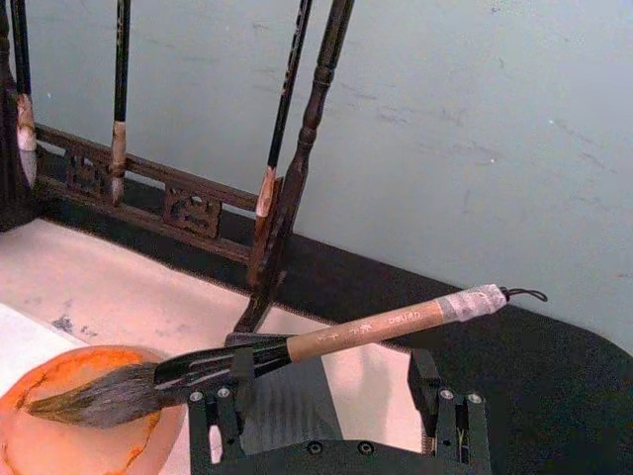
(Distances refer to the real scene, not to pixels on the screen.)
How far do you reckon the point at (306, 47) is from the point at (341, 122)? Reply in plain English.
A string stretched from the point at (306, 47) to the point at (341, 122) would measure 8.6 cm.
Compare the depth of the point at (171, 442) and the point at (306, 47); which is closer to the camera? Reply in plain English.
Between the point at (171, 442) and the point at (306, 47), the one closer to the camera is the point at (171, 442).
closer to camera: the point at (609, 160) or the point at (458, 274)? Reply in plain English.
For the point at (609, 160) versus the point at (458, 274), closer to the camera is the point at (609, 160).
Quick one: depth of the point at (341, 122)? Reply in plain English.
The photo places the point at (341, 122) at a depth of 43.1 cm.
